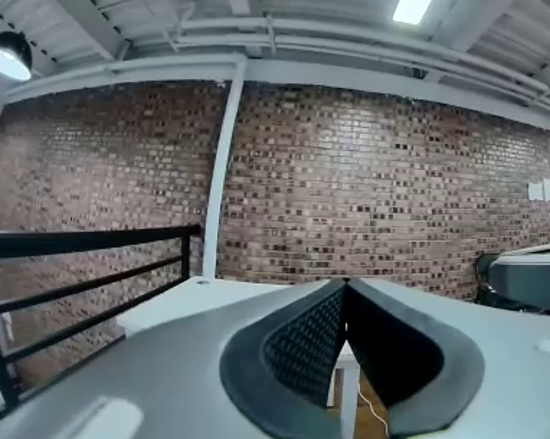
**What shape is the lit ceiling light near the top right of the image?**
It looks roughly rectangular.

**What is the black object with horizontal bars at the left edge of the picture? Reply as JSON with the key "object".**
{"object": "metal railing"}

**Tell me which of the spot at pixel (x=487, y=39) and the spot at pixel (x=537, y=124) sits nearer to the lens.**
the spot at pixel (x=487, y=39)

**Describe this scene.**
The camera looks across a pale tabletop toward a wide brick wall, with the dark jaws of a gripper in the foreground. A black railing stands on the left, and white pipes and beams run along the ceiling. The wide-angle lens makes straight lines look curved.

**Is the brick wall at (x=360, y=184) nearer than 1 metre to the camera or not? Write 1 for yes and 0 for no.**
0

